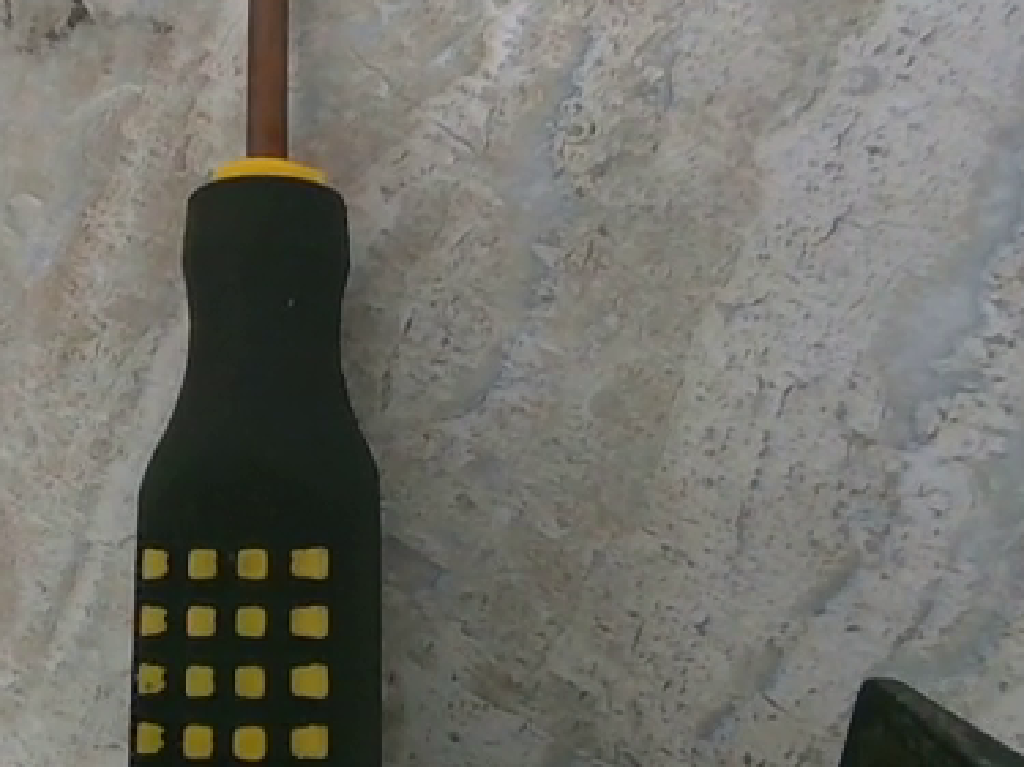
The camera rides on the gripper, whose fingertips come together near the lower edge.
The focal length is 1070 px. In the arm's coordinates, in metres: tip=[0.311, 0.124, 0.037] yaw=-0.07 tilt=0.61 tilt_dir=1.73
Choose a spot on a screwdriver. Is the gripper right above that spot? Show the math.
Screwdriver: pixel (258, 571)
Going straight down, the gripper lands at: (442, 689)
Offset right in the image ≈ -0.015 m
Offset up in the image ≈ 0.015 m
Image right, in the arm's axes = (cos(yaw), sin(yaw)) = (cos(-0.07), sin(-0.07)) = (0.998, -0.070)
Image up, in the arm's axes = (-sin(yaw), cos(yaw)) = (0.070, 0.998)
Move = offset right × image right + offset up × image up = -0.015 × (0.998, -0.070) + 0.015 × (0.070, 0.998) = (-0.014, 0.016) m
Goal = tip + move = (0.311, 0.124) + (-0.014, 0.016) = (0.297, 0.140) m
Distance to move = √((-0.014)² + 0.016²) = 0.021 m
Lined up (within 0.02 m)? 0.021 ≥ 0.02, so no
